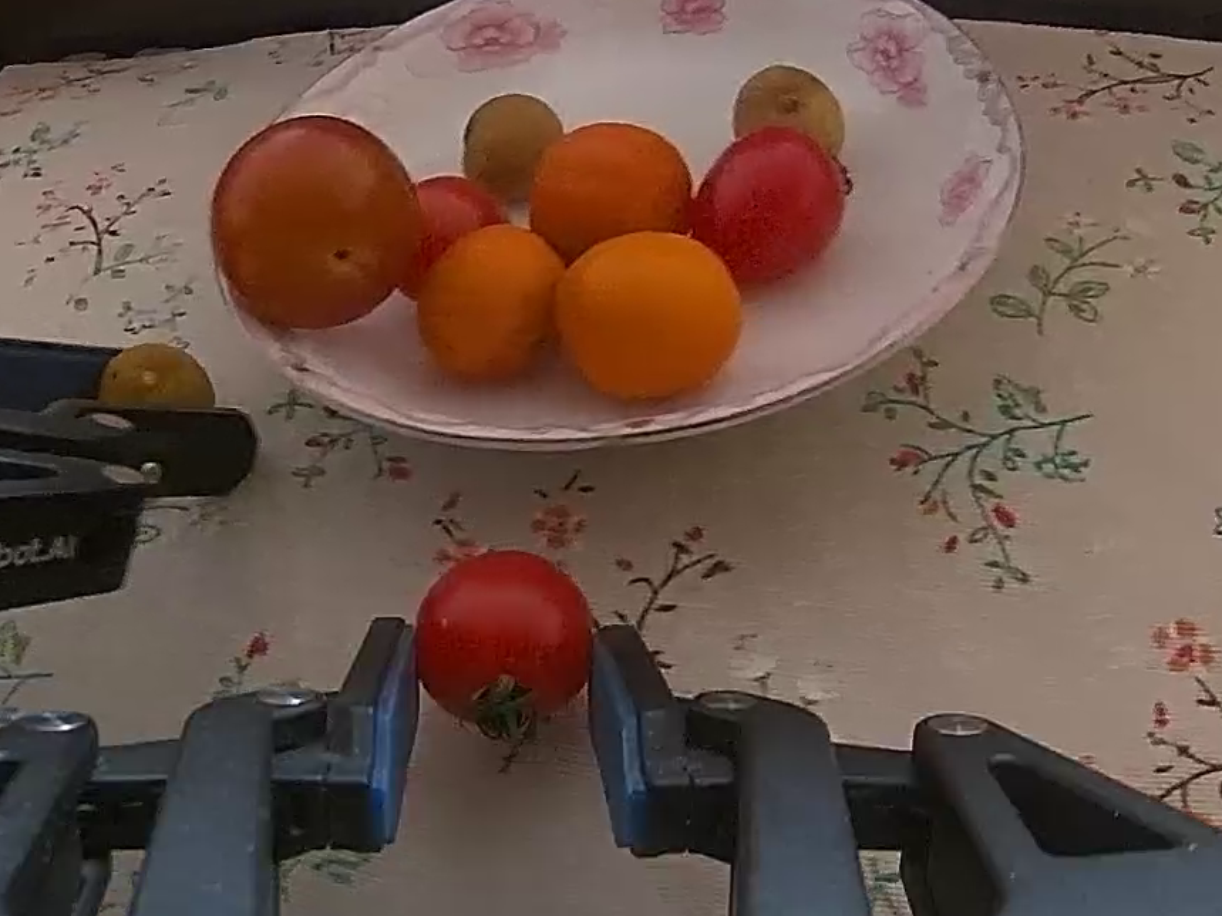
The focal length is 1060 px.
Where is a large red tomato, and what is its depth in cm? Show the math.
Location: (316, 226)
Endpoints: (283, 121), (346, 322)
Apparent span = sqrt((346 - 283)^2 + (322 - 121)^2) = 211 px
Physical span: about 4.2 cm
Distance from the camera = focal length * physical span / apparent span = 1060 * 4.2 / 211 = 21.1 cm
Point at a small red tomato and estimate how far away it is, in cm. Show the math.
Location: (767, 206)
Endpoints: (720, 156), (819, 255)
Apparent span = sqrt((819 - 720)^2 + (255 - 156)^2) = 140 px
Physical span: about 2.9 cm
Distance from the camera = focal length * physical span / apparent span = 1060 * 2.9 / 140 = 22.0 cm
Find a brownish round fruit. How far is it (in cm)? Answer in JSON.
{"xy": [505, 135], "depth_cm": 25.0}
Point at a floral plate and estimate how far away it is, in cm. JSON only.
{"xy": [656, 40], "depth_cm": 28.6}
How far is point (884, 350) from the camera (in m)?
0.165
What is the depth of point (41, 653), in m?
0.205
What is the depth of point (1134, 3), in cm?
25.9
